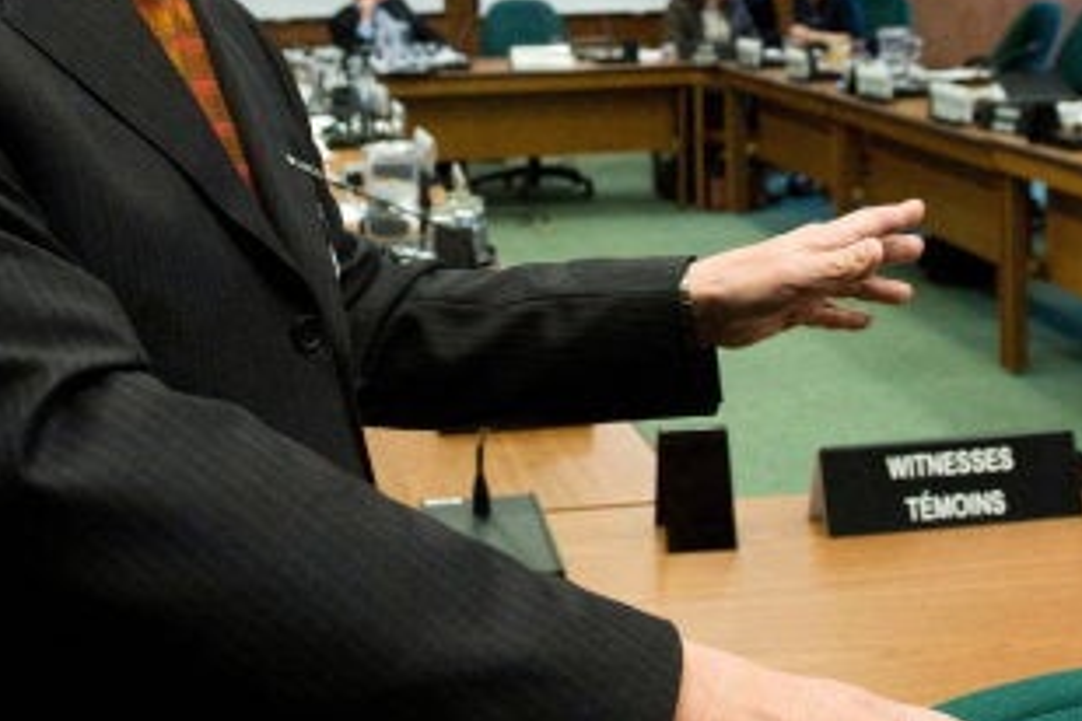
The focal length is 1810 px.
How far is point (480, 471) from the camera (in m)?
1.812
